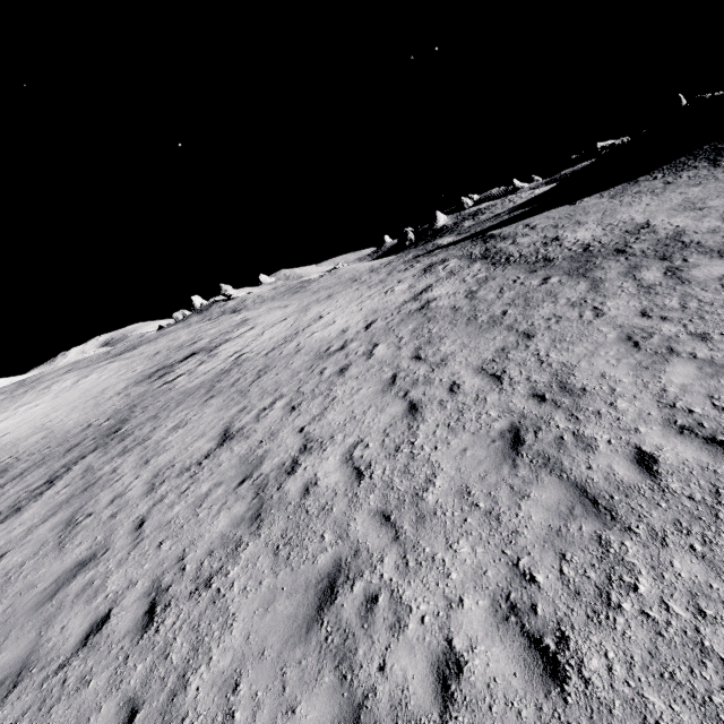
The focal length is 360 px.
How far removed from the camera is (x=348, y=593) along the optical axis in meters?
5.14

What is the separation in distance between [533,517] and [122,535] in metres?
8.40

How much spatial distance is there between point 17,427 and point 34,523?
10690mm

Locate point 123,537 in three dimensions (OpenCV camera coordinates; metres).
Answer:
(-5.21, 3.85, 7.92)

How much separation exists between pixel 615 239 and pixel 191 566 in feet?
59.9

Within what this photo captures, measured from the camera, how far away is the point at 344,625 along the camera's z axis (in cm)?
478

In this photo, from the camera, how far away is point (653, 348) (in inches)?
307

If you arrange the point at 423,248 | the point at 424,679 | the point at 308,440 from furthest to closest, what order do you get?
the point at 423,248 > the point at 308,440 > the point at 424,679

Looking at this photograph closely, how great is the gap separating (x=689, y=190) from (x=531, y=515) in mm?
21056

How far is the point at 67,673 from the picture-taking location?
17.8 feet

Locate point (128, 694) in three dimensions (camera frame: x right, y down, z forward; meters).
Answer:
(-3.15, 4.48, 4.88)

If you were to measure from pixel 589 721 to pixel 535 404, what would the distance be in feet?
16.5

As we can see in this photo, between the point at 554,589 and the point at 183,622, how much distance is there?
5.37m

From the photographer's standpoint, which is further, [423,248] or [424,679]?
[423,248]

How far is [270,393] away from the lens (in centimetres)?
1247

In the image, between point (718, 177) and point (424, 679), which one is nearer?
point (424, 679)

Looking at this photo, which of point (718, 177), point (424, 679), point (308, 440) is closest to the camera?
point (424, 679)

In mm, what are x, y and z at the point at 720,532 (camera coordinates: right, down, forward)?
(4277, 2034, 4324)

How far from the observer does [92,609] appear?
6.40 m

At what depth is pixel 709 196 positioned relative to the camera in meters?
15.8

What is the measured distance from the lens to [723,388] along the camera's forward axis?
20.5 feet

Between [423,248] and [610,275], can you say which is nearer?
[610,275]

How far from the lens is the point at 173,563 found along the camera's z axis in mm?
6754
